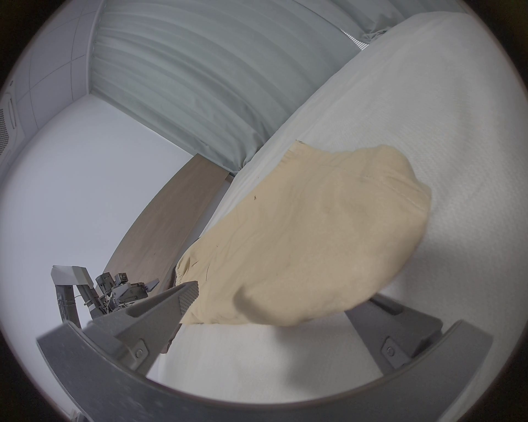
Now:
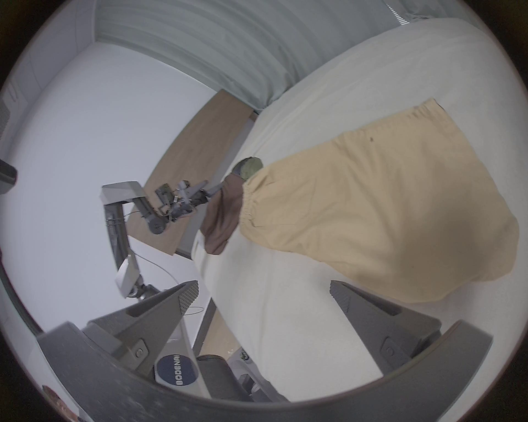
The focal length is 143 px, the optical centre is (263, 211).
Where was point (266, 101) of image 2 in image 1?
[240, 163]
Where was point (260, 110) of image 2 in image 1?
[235, 172]
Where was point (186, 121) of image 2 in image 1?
[160, 187]
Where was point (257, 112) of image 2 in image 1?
[233, 174]
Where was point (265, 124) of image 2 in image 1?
[232, 190]
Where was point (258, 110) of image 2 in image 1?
[233, 172]
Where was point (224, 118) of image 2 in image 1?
[198, 183]
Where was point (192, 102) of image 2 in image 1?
[167, 167]
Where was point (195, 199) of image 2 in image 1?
[127, 298]
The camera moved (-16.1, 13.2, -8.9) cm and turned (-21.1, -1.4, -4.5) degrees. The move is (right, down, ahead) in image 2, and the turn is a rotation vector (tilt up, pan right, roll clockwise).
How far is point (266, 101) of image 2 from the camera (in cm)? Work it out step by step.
In image 1: (240, 163)
Lens distortion: too large to triangulate
Estimated depth ≈ 113.5 cm
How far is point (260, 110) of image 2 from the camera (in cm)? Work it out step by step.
In image 1: (235, 172)
Lens distortion: too large to triangulate
Estimated depth ≈ 123.4 cm
